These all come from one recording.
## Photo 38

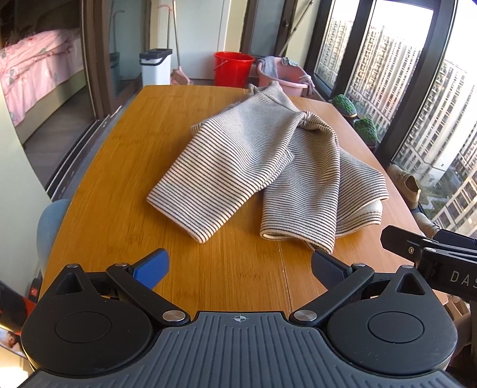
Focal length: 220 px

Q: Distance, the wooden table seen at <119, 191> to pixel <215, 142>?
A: About 5.5 inches
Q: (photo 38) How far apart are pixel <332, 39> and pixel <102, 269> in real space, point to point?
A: About 81.6 inches
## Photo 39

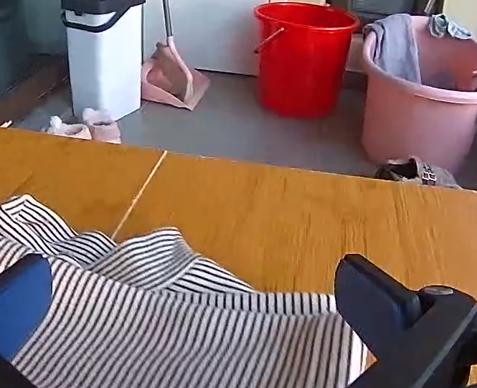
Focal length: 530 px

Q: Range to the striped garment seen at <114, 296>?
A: About 9.2 inches
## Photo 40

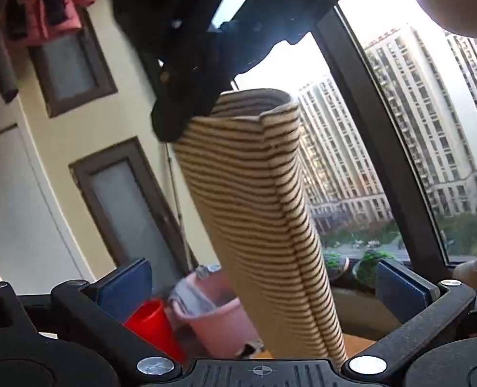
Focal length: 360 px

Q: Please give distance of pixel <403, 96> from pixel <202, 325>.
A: About 47.6 inches
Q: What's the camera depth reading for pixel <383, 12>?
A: About 29.0 inches
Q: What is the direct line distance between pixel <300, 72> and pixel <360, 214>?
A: About 19.5 inches
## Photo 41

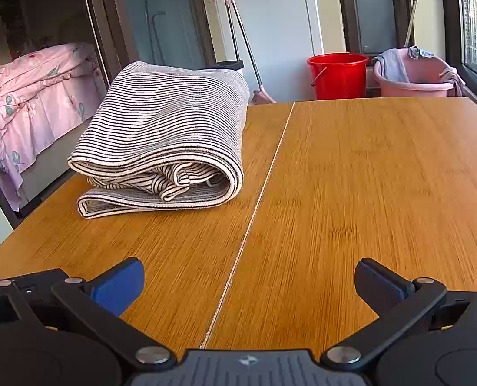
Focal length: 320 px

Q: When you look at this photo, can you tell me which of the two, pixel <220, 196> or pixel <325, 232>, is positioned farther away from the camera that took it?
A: Pixel <220, 196>
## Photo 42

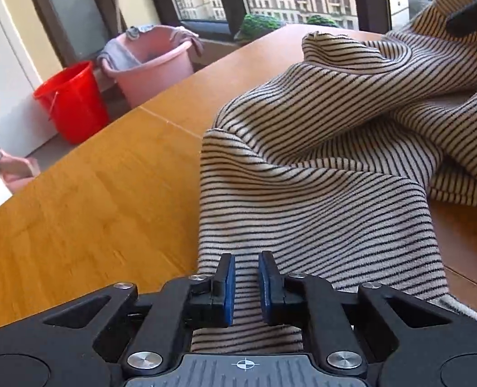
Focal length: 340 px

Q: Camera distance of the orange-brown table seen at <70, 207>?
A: About 10.1 inches
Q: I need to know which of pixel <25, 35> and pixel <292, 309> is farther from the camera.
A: Pixel <25, 35>
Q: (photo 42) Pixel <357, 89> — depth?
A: About 6.9 inches
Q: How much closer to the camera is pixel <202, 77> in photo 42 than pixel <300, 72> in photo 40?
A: 27.2 inches
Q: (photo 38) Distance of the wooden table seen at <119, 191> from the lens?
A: About 10.2 inches
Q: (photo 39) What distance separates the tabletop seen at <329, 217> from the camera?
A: About 14.1 inches
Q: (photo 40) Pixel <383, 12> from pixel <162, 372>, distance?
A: About 35.4 inches
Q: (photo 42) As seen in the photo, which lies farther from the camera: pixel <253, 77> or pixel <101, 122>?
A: Pixel <101, 122>
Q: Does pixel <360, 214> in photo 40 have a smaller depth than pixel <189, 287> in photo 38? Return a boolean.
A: False
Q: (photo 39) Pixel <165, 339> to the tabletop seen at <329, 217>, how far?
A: About 6.7 inches
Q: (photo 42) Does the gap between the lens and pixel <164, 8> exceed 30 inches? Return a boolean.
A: True
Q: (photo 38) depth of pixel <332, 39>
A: About 55.3 inches
